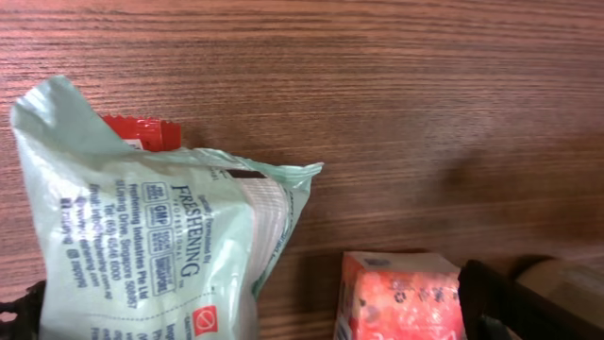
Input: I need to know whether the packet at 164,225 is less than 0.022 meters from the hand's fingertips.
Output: No.
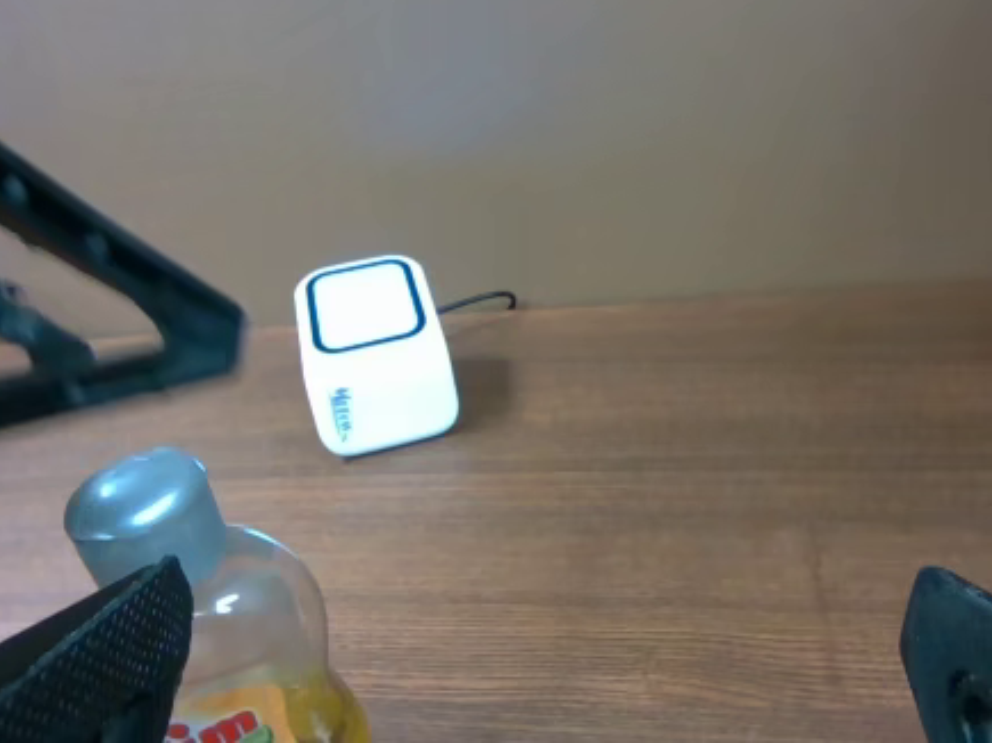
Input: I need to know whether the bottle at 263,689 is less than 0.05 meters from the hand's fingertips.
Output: No.
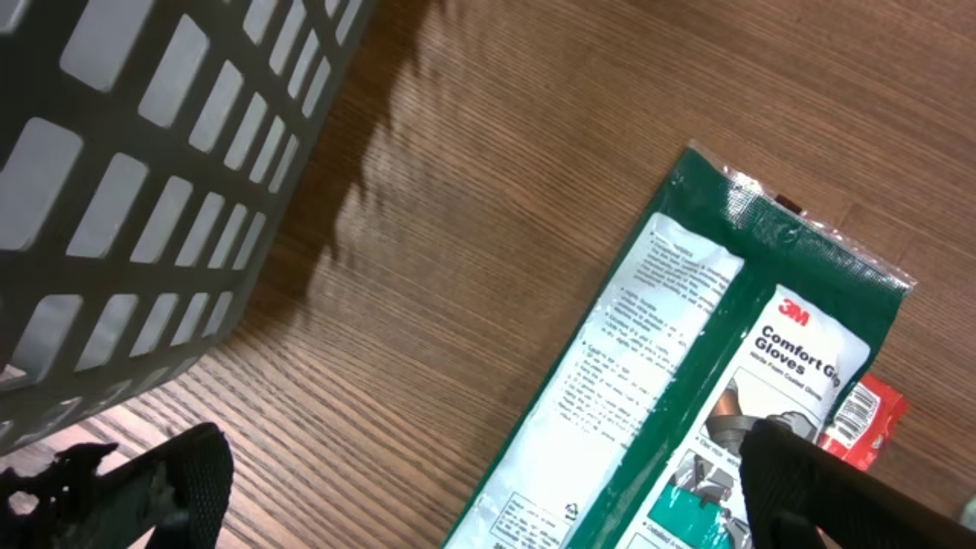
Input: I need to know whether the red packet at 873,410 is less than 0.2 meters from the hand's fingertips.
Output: No.
